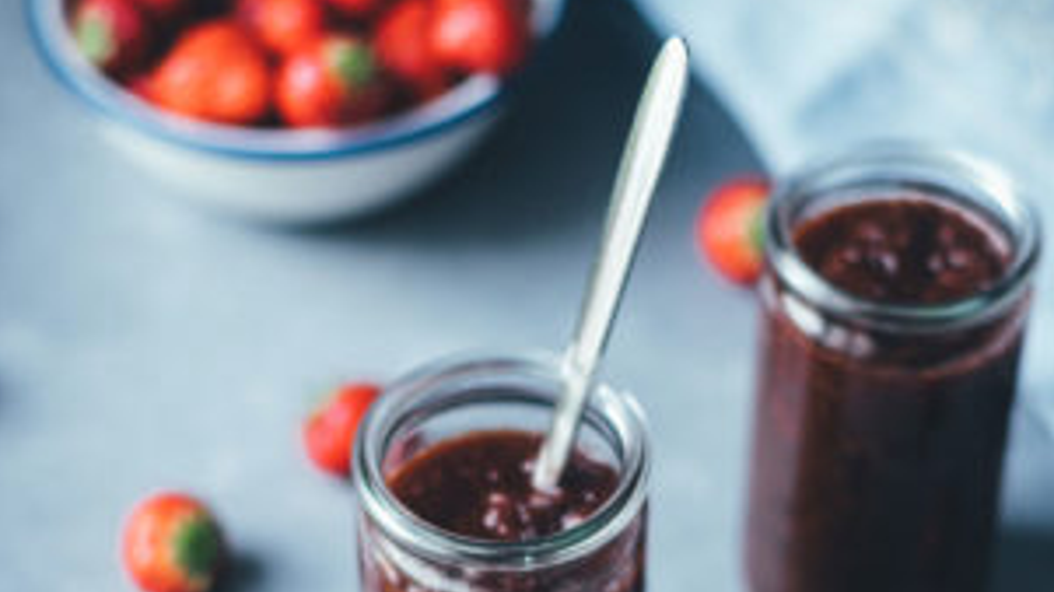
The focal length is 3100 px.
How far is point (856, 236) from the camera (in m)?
0.830
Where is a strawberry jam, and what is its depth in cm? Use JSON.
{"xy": [884, 411], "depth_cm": 81.3}
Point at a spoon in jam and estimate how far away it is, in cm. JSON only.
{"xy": [614, 250], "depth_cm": 74.7}
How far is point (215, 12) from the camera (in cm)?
101.4
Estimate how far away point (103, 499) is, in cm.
92.3
